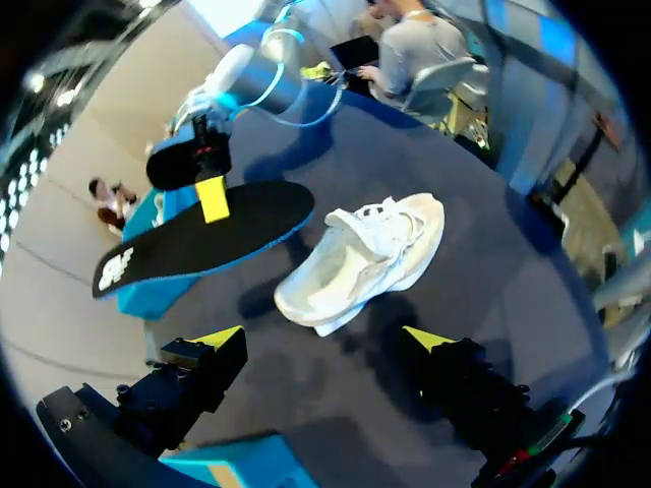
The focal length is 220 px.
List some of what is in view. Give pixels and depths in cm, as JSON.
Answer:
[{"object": "insole", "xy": [204, 239], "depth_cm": 15.3}, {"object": "sneaker", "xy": [361, 259], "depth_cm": 24.7}]

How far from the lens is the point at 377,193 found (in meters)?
0.399

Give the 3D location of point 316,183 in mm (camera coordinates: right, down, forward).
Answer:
(-15, -144, 459)

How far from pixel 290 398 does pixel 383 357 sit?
176mm

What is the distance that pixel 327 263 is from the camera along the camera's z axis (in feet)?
0.936

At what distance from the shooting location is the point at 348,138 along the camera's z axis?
486mm

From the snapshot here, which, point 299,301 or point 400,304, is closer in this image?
point 299,301

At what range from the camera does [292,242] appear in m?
0.421

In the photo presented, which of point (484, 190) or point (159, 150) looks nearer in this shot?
point (159, 150)

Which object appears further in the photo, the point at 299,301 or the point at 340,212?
the point at 299,301

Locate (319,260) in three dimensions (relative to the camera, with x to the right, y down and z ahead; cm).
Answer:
(-0.5, 1.6, 29.2)

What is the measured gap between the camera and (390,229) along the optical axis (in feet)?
0.845

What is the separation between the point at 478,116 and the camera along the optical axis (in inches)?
48.82

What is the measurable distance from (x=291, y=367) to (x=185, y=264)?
27.2cm

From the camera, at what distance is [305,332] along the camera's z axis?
13.52 inches

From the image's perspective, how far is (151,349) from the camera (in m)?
0.458

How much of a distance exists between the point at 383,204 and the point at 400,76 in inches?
30.41

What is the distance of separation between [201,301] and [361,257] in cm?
40.8
